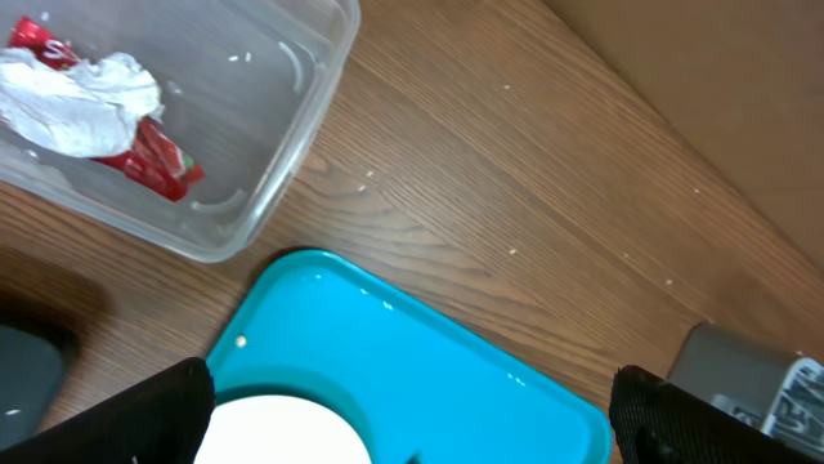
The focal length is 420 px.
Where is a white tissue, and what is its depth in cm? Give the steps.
Location: (75, 108)
Edge pixels: (77, 156), (82, 61)
Size in pixels = √((82 - 77)² + (156 - 61)²) = 95 px
Physical size ≈ 5.9 cm
Distance = focal length · physical size / size in pixels = 420 · 5.9 / 95 = 26.1 cm
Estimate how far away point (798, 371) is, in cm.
42.1
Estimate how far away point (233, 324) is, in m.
0.330
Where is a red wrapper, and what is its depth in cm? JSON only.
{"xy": [156, 165], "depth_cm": 28.6}
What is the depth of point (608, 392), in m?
0.468
